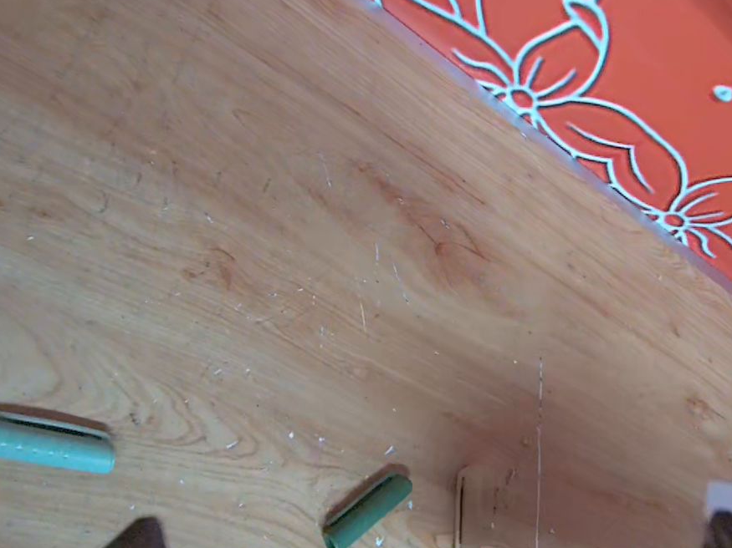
[request] How far back from the lens is the surface at [87, 150]? A rough figure will do. Reply in plain English.
[reply] Depth: 13 in.
[request] Which has the larger depth value, the surface at [147, 394] or the surface at [695, 489]? Reply in plain English.
[reply] The surface at [695, 489].
[request] Next: the surface at [18, 334] or the surface at [126, 83], which is closer to the camera? Reply in plain English.
[reply] Looks like the surface at [18, 334].
[request] Could you work out the distance between the surface at [524, 209] and the surface at [126, 83]? A rough figure will do. Reply in plain English.
[reply] About 13 in.
[request] What's the range from the camera to the surface at [524, 209]? A rough figure will do. Reply in plain English.
[reply] The surface at [524, 209] sits about 19 in away.
[request] How much distance separates the camera from the surface at [336, 40]? A rough figure will do. Reply in plain English.
[reply] It's about 17 in away.
[request] Distance of the surface at [695, 489] relative to the surface at [18, 334]? A rough figure will do. Reply in plain English.
[reply] Roughly 21 in in a straight line.
[request] Estimate the real-world distance between the surface at [147, 394] and the surface at [87, 150]. A rough figure will do. Reply in plain English.
[reply] Around 5 in, point to point.
